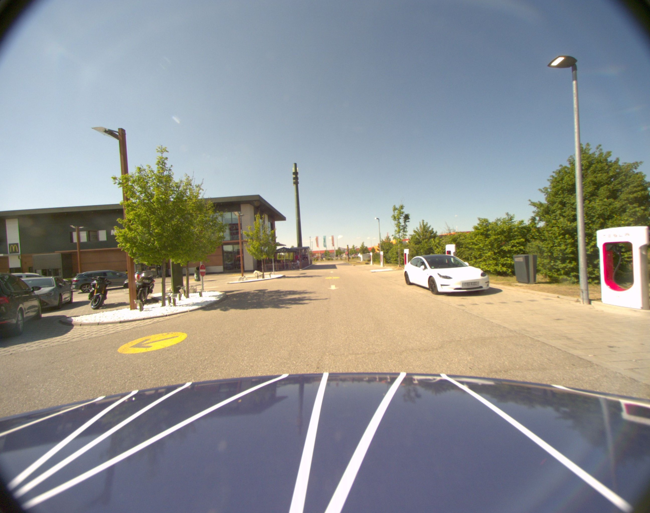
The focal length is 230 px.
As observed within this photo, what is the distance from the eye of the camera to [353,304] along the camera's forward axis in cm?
767

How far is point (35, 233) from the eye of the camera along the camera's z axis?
97.0 feet

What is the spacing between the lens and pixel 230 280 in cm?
2066

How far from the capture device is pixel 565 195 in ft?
35.1

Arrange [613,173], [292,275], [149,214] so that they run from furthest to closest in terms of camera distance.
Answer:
1. [292,275]
2. [613,173]
3. [149,214]

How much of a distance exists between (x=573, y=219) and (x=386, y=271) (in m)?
12.0

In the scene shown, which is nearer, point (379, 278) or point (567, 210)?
point (567, 210)

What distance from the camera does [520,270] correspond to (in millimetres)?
8428

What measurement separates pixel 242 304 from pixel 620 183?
52.4 feet

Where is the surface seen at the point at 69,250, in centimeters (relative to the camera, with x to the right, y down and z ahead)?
(-3323, -112, 2950)

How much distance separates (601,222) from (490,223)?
446 cm

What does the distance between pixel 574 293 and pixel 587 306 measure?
173cm

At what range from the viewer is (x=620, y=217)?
24.6 ft

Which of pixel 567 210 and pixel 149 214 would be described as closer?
pixel 149 214

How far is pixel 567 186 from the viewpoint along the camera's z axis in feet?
32.7

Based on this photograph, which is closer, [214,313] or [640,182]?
[214,313]

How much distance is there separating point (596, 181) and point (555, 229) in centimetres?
427

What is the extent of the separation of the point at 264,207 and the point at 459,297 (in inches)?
1080

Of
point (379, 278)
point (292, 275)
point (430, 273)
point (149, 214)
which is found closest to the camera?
point (149, 214)

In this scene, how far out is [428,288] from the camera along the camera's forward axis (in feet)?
29.0

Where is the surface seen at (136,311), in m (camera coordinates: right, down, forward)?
(-6.62, 1.82, 7.98)

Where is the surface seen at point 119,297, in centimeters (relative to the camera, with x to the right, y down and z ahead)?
(-1300, 240, 1433)

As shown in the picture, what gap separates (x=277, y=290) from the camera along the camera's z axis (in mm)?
11658
